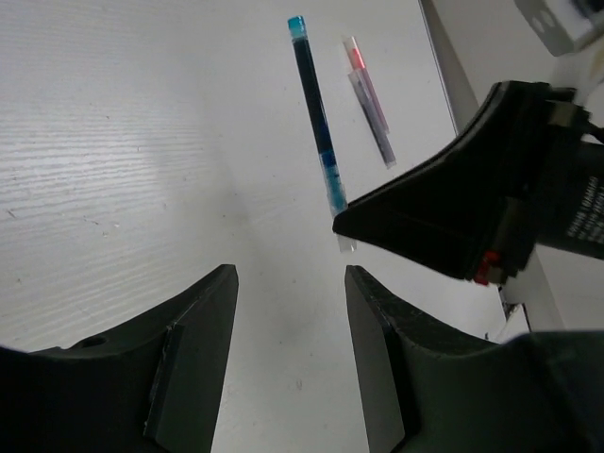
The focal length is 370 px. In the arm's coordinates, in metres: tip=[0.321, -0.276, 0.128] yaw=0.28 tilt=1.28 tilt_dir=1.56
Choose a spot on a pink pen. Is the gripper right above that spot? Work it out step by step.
Pink pen: pixel (357, 61)
Spot straight below the gripper: (162, 295)
Offset right in the image ~ 0.195 m
Offset up in the image ~ 0.280 m
Image right, in the arm's axes = (cos(yaw), sin(yaw)) = (cos(0.28), sin(0.28)) = (0.961, 0.276)
Image up, in the arm's axes = (-sin(yaw), cos(yaw)) = (-0.276, 0.961)
Move = offset right * image right + offset up * image up = 0.195 * (0.961, 0.276) + 0.280 * (-0.276, 0.961) = (0.110, 0.323) m
Goal = tip + move = (0.321, -0.276) + (0.110, 0.323) = (0.431, 0.047) m
Distance to move = sqrt(0.110**2 + 0.323**2) = 0.341 m
Lined up (within 0.02 m)? 0.341 >= 0.02, so no
